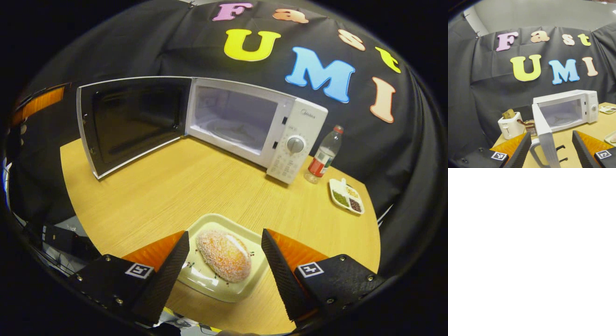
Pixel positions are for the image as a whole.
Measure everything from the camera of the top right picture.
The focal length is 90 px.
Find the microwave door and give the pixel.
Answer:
(546, 137)

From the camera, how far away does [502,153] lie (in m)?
0.07

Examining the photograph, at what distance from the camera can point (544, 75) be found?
101.9 centimetres

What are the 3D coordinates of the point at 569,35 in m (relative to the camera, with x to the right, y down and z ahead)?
(0.541, -0.902, 1.157)

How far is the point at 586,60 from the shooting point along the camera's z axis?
1.08 m

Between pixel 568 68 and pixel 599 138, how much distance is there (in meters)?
0.95

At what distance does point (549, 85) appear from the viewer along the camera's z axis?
3.310ft

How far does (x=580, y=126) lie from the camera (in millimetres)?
544

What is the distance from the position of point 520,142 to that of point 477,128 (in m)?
0.93

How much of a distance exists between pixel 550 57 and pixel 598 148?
1.12 meters

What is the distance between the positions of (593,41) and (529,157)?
1.87m

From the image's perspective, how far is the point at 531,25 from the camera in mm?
1181

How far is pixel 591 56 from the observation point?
110.0cm

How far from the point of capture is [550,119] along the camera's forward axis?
742mm

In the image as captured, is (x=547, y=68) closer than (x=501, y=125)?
No

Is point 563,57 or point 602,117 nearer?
point 602,117

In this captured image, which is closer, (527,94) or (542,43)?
(527,94)

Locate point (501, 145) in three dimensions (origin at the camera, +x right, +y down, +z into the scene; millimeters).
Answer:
(-48, 91, 91)
